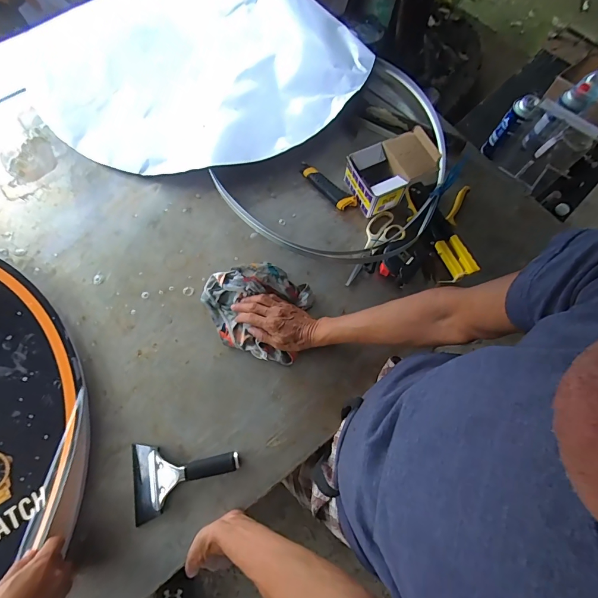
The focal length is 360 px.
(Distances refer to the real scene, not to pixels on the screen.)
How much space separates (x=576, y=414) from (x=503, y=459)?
0.168m

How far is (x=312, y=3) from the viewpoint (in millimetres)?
948

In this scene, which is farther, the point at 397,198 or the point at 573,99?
the point at 573,99

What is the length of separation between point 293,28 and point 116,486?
1.105 metres

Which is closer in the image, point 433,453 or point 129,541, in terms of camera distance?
point 433,453

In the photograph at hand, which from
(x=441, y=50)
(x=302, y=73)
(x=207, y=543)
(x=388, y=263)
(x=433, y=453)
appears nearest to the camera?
(x=433, y=453)

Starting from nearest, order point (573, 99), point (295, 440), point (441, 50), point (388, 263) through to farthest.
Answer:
point (295, 440) < point (388, 263) < point (573, 99) < point (441, 50)

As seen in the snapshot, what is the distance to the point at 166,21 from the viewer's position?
0.957m

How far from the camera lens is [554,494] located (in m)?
0.185

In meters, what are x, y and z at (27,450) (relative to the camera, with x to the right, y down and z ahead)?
(-0.445, 0.249, 0.593)

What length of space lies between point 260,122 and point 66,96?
0.478 metres

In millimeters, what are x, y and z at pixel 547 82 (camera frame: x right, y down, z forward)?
(864, -754, 1258)

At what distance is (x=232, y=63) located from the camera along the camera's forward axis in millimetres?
916

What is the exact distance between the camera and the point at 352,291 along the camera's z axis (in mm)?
726

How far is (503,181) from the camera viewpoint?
0.859 meters

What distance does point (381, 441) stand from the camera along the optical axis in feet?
1.293

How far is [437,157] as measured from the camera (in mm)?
732

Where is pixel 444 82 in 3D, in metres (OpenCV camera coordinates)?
(0.731, -1.087, 1.818)

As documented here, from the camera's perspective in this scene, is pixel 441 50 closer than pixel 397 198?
No

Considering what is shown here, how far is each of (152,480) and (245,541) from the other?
0.628 feet

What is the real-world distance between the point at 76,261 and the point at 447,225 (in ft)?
2.504

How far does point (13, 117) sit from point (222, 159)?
524mm

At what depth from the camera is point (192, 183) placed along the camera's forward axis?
2.565ft
